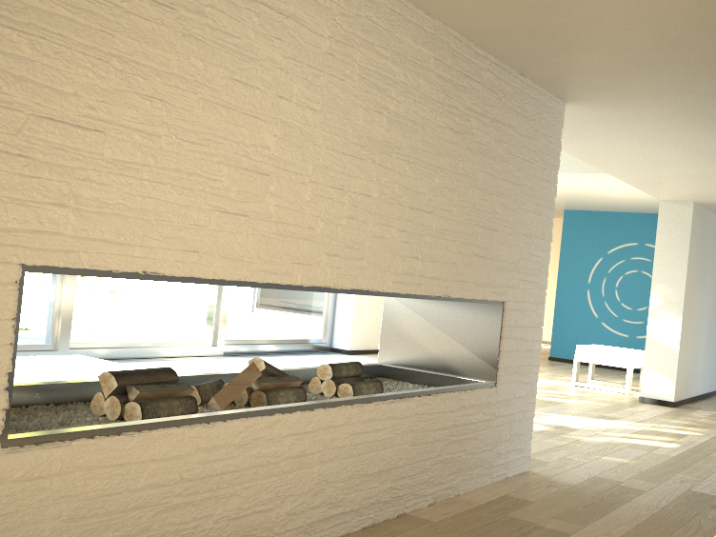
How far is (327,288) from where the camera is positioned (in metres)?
2.85

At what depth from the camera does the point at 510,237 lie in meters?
4.00

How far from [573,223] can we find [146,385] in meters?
10.2

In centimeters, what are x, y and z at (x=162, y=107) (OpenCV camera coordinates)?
(-50, -41, 218)

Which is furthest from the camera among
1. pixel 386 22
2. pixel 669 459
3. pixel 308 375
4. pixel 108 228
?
pixel 669 459

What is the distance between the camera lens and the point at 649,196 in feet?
31.9

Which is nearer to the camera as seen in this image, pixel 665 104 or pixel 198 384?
pixel 198 384

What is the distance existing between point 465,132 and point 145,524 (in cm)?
206

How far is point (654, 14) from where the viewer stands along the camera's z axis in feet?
9.66

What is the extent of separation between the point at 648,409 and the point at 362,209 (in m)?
5.43

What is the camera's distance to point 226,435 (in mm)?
2474

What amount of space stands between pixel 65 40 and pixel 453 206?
6.25 feet

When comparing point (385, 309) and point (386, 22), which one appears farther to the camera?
point (385, 309)

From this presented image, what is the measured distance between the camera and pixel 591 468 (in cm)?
462

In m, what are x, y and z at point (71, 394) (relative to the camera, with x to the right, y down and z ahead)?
(-0.94, 0.41, 2.80)

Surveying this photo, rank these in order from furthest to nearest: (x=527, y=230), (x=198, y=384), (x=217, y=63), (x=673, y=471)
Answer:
(x=673, y=471)
(x=527, y=230)
(x=198, y=384)
(x=217, y=63)

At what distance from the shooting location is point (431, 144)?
332 centimetres

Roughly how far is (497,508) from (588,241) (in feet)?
29.1

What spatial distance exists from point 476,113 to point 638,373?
8.66m

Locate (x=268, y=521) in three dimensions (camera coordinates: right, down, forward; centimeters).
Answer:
(-28, 80, 266)

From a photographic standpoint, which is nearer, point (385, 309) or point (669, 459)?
point (385, 309)

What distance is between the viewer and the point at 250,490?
8.49 ft

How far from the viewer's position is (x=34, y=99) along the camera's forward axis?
189 cm
